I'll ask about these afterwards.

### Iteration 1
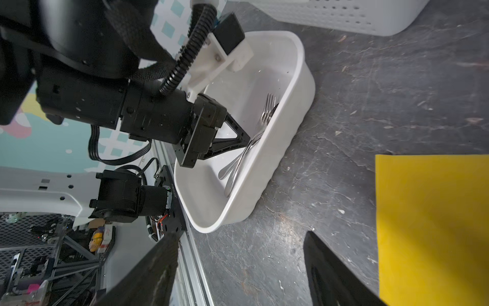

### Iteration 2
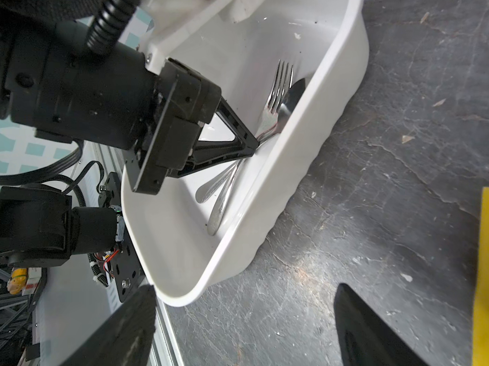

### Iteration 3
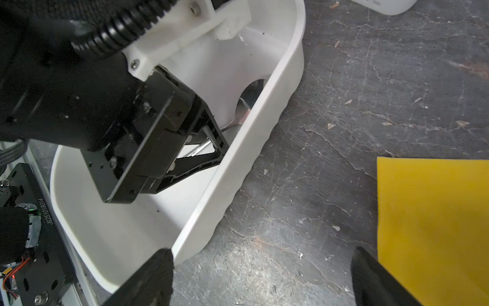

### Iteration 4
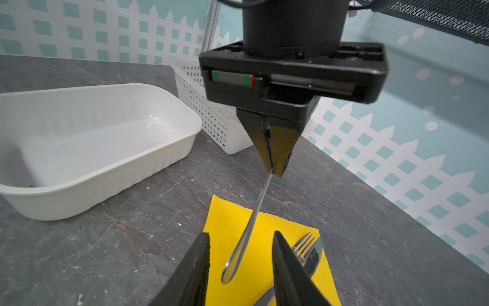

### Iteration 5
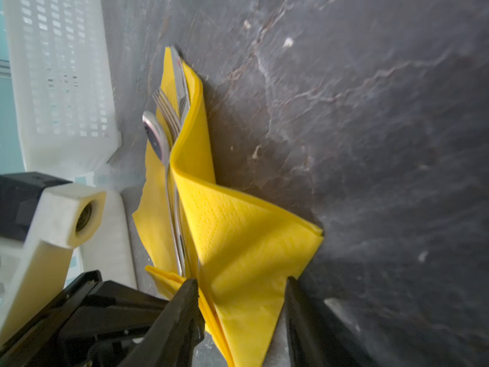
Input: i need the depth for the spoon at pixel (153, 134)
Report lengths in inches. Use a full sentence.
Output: The estimated depth of the spoon at pixel (153, 134) from the camera is 7 inches.
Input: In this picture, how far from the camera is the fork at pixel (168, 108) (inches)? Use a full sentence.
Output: The fork at pixel (168, 108) sits 6 inches from the camera.
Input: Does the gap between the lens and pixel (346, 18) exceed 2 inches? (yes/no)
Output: yes
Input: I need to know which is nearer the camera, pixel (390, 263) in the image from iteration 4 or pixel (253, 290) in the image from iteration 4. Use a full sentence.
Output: Comparing how far pixel (390, 263) in the image from iteration 4 and pixel (253, 290) in the image from iteration 4 are from the camera, the nearer is pixel (253, 290) in the image from iteration 4.
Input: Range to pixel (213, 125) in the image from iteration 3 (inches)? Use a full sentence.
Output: Along the camera's viewing axis, pixel (213, 125) in the image from iteration 3 is 6 inches out.
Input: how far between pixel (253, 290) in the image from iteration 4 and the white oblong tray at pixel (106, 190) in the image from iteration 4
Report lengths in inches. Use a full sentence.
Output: The estimated distance from the white oblong tray at pixel (106, 190) in the image from iteration 4 to pixel (253, 290) in the image from iteration 4 is 8 inches.
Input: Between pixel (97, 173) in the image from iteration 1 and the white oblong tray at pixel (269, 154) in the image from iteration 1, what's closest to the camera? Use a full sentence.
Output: Of the two, pixel (97, 173) in the image from iteration 1 and the white oblong tray at pixel (269, 154) in the image from iteration 1, the one nearest the camera is the white oblong tray at pixel (269, 154) in the image from iteration 1.
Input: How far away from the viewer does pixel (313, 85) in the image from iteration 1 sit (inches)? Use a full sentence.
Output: The distance from the camera to pixel (313, 85) in the image from iteration 1 is 8 inches.
